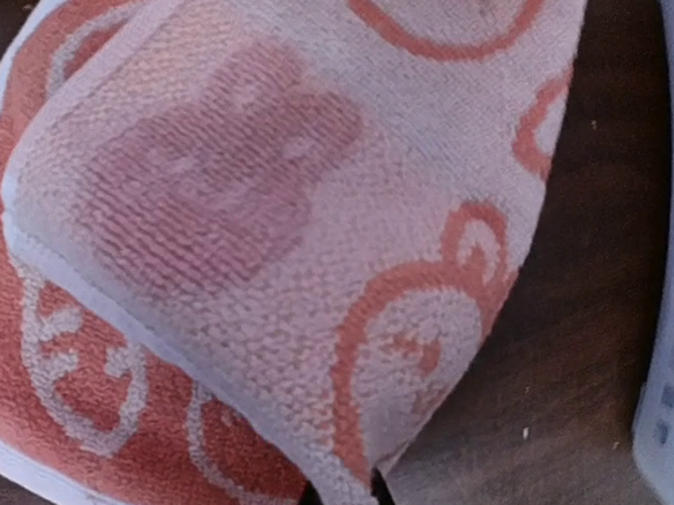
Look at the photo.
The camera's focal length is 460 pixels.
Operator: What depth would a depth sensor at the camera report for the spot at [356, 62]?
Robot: 9.0 centimetres
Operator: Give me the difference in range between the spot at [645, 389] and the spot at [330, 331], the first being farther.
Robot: 3.6 centimetres
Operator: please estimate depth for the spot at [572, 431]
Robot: 11.7 centimetres
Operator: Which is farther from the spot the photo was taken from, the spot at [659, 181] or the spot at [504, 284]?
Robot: the spot at [659, 181]
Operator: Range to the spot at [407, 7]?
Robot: 9.0 centimetres
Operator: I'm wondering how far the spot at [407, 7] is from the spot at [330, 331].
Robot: 7.0 centimetres
